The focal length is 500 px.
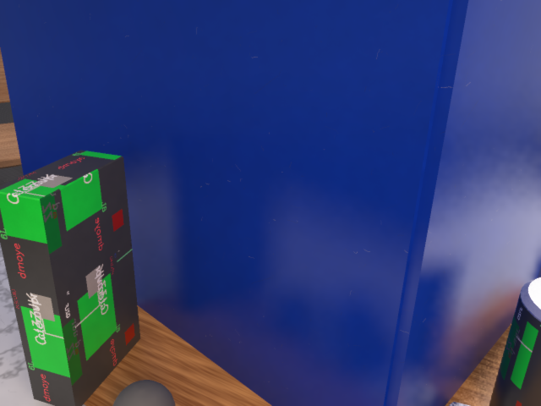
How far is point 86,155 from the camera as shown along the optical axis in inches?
14.63

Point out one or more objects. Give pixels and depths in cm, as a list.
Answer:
- box (71, 272): 33.5 cm

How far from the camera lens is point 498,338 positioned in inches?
17.93

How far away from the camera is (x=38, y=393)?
371 mm

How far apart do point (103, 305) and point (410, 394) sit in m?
0.228

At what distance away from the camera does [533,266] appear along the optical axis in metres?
0.478

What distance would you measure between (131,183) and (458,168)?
278mm

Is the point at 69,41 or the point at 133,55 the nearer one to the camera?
the point at 133,55

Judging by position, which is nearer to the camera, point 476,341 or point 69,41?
point 476,341

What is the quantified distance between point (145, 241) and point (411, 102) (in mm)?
285

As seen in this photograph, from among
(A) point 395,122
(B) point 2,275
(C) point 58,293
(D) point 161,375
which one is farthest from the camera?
(B) point 2,275

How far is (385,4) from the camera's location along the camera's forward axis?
22.6cm

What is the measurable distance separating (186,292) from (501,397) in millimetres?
250

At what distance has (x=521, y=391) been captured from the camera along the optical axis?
33.1 centimetres

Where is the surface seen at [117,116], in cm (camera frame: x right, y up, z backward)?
(-12.7, 7.2, -41.4)

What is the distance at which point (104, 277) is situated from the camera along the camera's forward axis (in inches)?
14.69

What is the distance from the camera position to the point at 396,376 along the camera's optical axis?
0.288 meters

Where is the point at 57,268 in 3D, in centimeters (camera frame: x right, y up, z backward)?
(-13.7, -4.2, -32.0)
